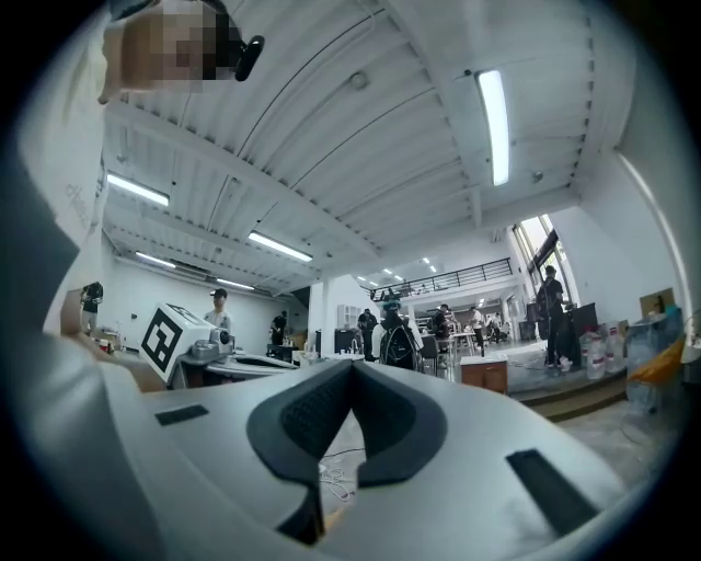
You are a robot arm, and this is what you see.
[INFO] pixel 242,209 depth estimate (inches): 82.2
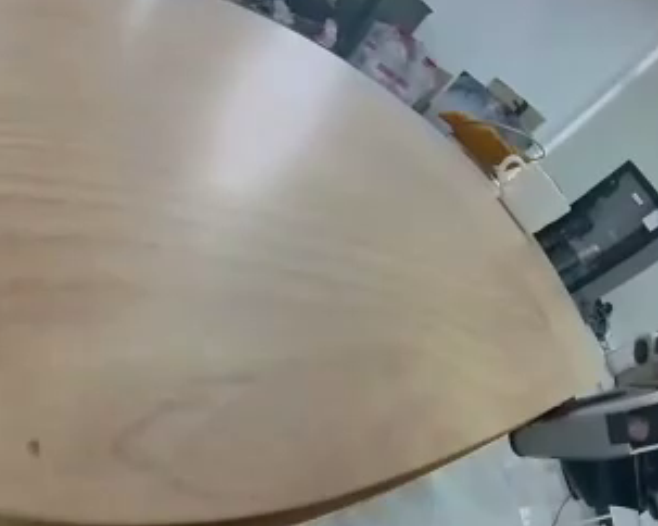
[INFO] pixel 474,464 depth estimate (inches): 36.2
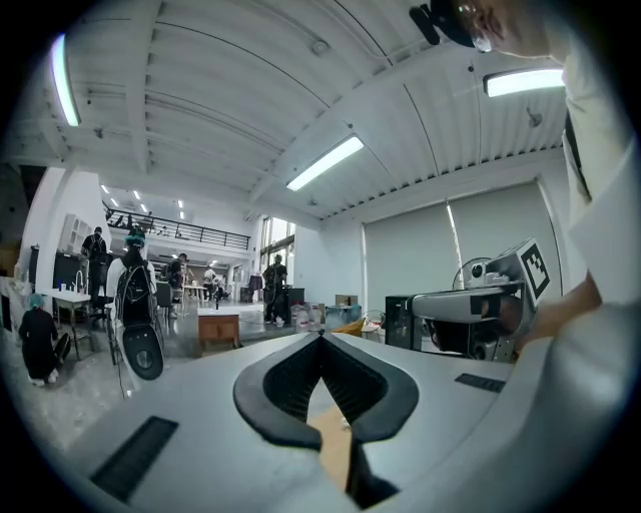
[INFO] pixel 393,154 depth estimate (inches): 69.6
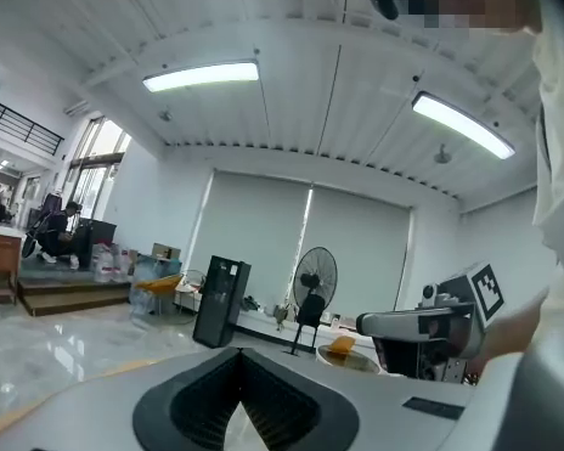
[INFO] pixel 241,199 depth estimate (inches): 122.1
